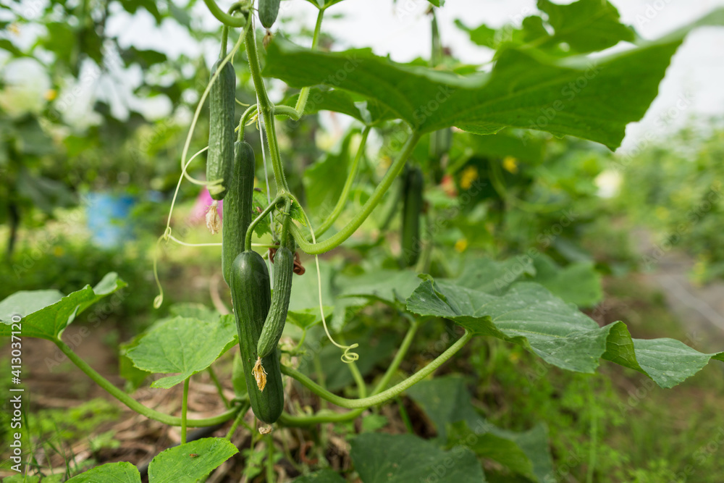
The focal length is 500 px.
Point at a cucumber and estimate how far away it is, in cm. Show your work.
Pixel: (250, 332)
Endpoints: (243, 252), (269, 423)
Size in the image = √((269 − 243)² + (423 − 252)²) = 173 px
Actual size ≈ 14.1 cm
Depth = focal length × actual size ÷ size in the image = 500 × 14.1 ÷ 173 = 40.8 cm
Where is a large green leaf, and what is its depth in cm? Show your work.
Pixel: (182, 347)
Endpoints: (133, 364), (236, 331)
Size in the image = √((236 − 133)² + (364 − 331)²) = 108 px
Actual size ≈ 11.1 cm
Depth = focal length × actual size ÷ size in the image = 500 × 11.1 ÷ 108 = 51.4 cm
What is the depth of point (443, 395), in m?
0.75
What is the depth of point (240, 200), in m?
0.41
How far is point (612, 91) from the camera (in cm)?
38.7
